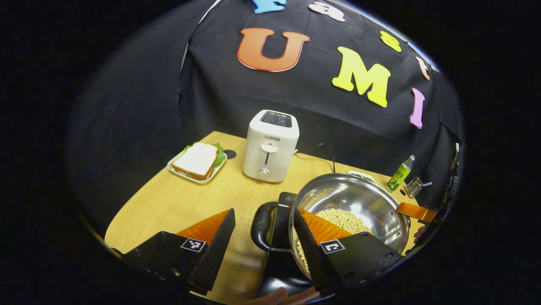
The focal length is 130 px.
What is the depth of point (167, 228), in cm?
16.3
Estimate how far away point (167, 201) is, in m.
0.217
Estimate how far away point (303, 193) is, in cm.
17.9
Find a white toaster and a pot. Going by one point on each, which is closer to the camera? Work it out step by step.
White toaster: at (273, 128), depth ≈ 30.6 cm
Pot: at (342, 192), depth ≈ 23.2 cm
Compare the depths: 23.2 < 30.6
Answer: pot
